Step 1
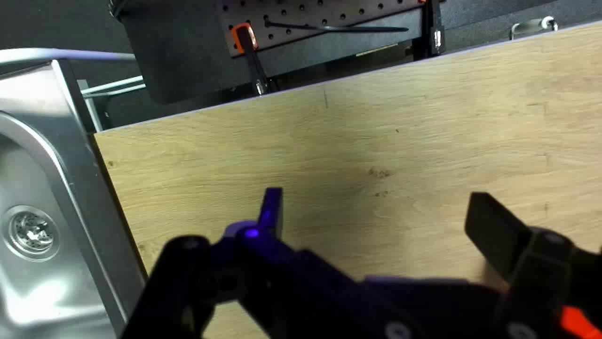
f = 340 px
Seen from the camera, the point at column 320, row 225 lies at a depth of 0.443 m.
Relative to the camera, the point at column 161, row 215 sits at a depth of 0.461 m.
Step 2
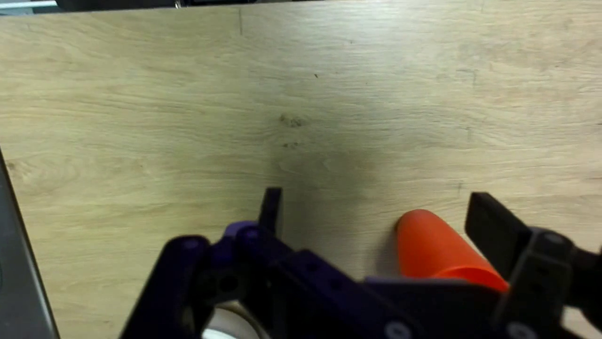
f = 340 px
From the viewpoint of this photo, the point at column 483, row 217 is 0.145 m away.
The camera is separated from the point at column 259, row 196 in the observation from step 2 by 0.400 m.
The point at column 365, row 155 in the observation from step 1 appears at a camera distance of 0.413 m.
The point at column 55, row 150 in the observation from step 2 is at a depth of 0.398 m.
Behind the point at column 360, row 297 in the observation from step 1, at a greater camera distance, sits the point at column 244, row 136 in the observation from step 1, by 0.343 m.
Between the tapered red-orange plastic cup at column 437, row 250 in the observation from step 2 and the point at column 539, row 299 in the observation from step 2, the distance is 0.221 m.
